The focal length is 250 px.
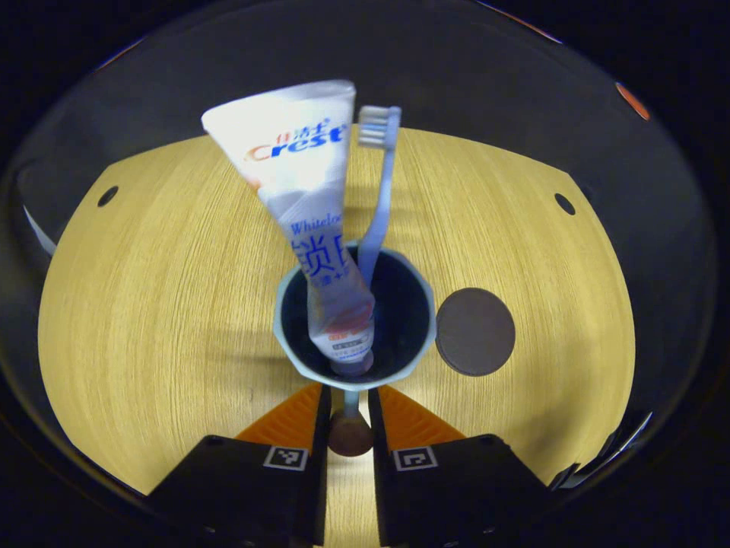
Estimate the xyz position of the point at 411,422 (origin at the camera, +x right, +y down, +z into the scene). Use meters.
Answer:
(0.024, 0.079, 0.094)

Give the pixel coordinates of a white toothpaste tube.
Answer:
(306, 198)

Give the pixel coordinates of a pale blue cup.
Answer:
(288, 346)

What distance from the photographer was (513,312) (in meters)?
0.241

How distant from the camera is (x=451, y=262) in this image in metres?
0.260

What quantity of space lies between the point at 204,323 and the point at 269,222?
143 mm

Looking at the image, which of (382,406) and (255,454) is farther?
(382,406)

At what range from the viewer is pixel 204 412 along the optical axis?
0.510 ft

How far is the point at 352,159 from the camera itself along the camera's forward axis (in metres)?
0.311

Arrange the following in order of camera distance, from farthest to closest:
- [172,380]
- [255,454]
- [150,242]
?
[150,242] → [172,380] → [255,454]

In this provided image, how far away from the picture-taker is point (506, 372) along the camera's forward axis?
210mm

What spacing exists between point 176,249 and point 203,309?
0.100 m

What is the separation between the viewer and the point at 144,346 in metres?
0.172

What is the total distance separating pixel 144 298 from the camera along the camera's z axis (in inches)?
7.68

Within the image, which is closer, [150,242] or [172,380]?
[172,380]

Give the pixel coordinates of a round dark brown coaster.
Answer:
(475, 332)

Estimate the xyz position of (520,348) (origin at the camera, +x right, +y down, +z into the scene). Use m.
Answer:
(0.178, 0.093, 0.224)

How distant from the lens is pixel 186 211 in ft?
0.815

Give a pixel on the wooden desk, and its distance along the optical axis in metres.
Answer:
(159, 304), 0.195 metres

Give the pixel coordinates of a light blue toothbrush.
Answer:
[379, 205]

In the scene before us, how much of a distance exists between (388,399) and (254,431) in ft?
0.239
